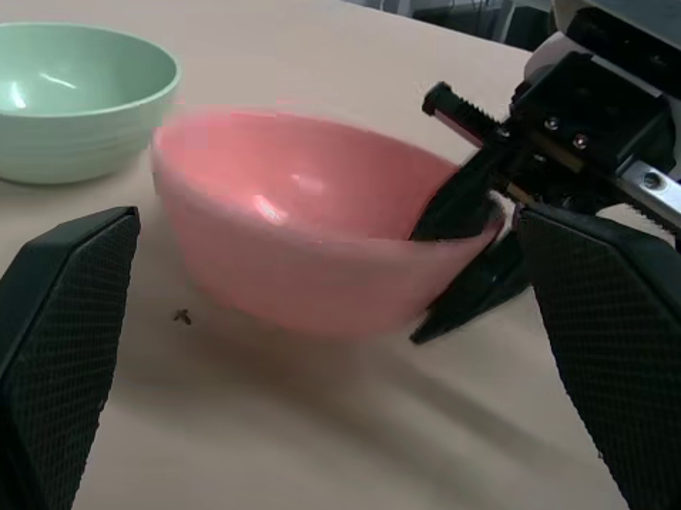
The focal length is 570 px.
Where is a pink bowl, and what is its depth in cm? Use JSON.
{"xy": [294, 211], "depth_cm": 26.7}
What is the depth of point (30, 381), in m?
0.06
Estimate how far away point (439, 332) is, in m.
0.20
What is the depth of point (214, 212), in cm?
17.3
